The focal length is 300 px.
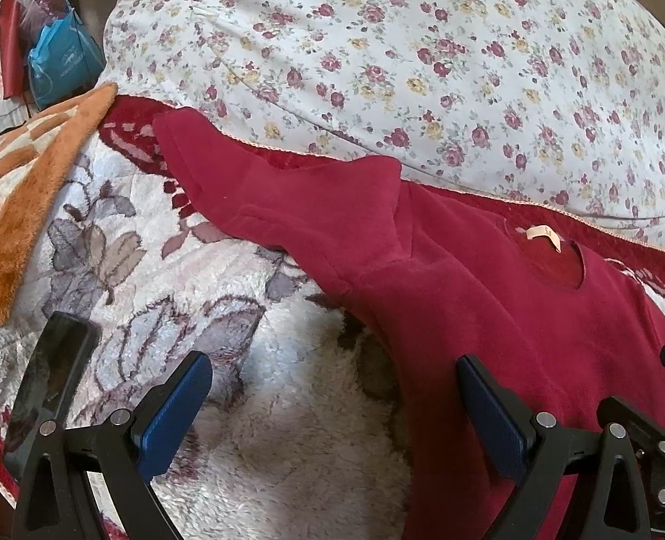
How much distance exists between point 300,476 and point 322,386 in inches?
2.00

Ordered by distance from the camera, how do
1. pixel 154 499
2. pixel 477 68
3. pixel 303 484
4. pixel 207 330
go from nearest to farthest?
pixel 154 499 < pixel 303 484 < pixel 207 330 < pixel 477 68

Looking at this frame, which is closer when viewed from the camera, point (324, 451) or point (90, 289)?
point (324, 451)

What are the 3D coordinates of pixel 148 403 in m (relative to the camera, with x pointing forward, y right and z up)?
(0.072, -0.057, -0.041)

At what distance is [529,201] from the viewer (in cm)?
35.3

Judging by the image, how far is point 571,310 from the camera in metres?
0.188

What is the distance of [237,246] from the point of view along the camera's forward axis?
0.771ft

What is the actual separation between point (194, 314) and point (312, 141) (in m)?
0.289

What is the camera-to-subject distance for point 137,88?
377 millimetres

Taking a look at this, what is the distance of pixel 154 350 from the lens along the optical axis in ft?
0.529

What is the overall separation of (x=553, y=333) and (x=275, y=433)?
0.664 ft

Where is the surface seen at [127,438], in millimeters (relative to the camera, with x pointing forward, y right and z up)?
(56, -56, -45)

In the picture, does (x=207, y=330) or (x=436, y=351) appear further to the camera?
(x=207, y=330)

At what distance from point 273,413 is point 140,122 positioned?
38.0 cm

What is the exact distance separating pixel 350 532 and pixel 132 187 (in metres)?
0.362

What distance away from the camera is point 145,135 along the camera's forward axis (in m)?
0.291

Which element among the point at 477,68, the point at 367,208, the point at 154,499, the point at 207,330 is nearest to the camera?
the point at 154,499

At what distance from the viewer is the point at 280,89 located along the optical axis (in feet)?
1.149

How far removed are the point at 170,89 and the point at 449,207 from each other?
0.458 metres

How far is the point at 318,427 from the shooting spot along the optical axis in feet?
0.447

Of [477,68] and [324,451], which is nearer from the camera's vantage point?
[324,451]

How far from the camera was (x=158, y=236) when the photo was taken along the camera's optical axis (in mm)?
262

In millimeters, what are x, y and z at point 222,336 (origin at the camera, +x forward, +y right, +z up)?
(159, -63, -38)
